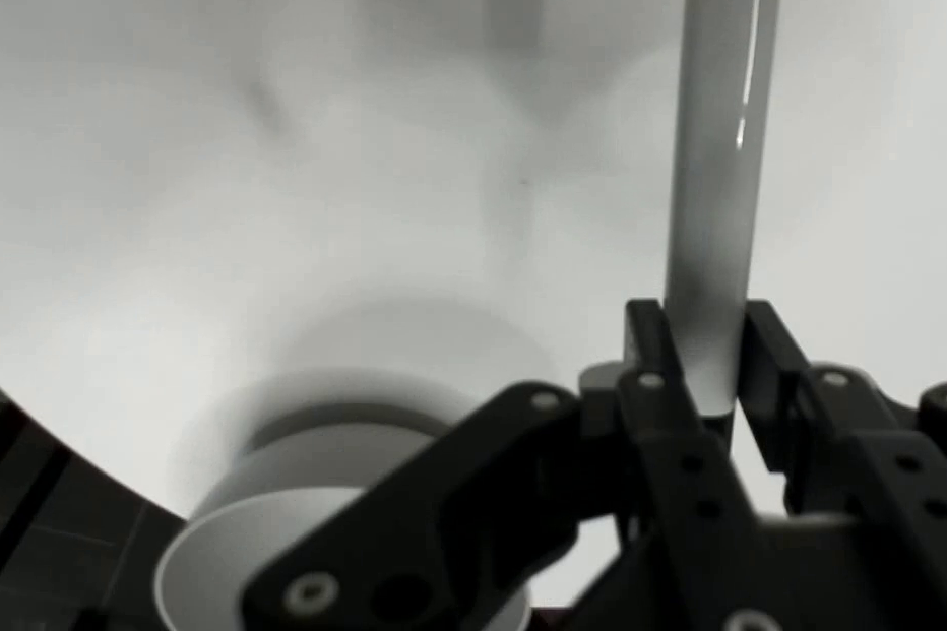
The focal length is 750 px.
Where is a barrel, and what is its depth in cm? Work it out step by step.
Pixel: (727, 103)
Endpoints: (674, 154), (761, 162)
Size in the image = sqrt((761 - 674)^2 + (162 - 154)^2) = 87 px
Real size ≈ 1.7 cm
Depth = focal length * real size / size in the image = 750 * 1.7 / 87 = 14.7 cm
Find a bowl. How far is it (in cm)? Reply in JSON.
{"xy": [252, 550], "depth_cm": 36.2}
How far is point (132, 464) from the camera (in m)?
0.377
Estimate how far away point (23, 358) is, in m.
0.333
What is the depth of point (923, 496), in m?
0.091
